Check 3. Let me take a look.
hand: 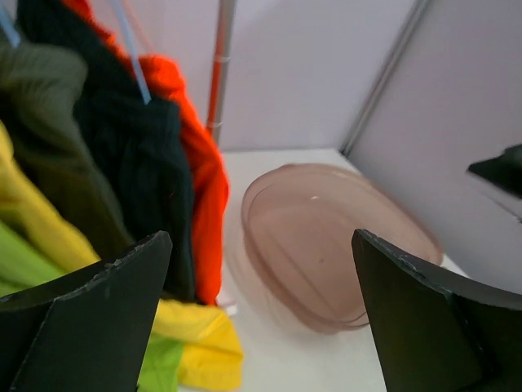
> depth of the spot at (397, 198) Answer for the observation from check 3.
103.0 cm
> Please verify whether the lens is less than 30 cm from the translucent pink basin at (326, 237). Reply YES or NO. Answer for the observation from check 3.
NO
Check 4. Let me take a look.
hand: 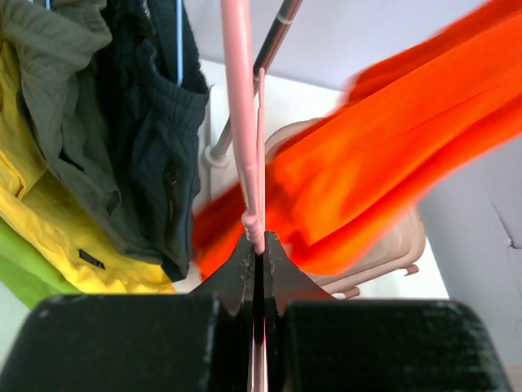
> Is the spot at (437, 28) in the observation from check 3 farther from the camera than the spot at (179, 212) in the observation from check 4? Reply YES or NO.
YES
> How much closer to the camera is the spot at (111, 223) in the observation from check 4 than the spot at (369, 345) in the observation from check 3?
20.9 cm
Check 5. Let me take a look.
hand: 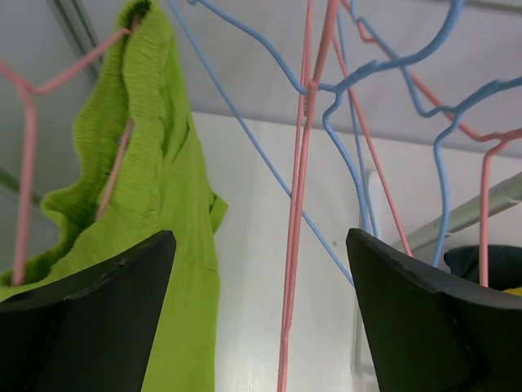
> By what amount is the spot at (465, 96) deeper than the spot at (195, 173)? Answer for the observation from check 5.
11.3 cm
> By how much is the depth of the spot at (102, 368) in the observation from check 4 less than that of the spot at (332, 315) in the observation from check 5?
52.2 cm
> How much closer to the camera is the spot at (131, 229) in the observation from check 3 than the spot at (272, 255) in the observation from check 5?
26.4 cm
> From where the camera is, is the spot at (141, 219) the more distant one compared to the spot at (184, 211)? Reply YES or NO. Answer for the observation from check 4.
YES
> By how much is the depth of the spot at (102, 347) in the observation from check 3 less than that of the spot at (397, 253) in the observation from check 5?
2.2 cm
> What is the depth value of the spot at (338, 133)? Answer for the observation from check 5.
70.7 cm
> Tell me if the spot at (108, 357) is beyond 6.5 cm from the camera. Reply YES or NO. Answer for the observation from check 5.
YES
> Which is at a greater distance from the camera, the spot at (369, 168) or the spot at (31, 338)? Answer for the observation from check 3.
The spot at (369, 168)
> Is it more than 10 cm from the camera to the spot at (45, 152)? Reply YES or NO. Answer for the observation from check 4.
YES
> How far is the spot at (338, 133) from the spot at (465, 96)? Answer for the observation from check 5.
24.5 cm
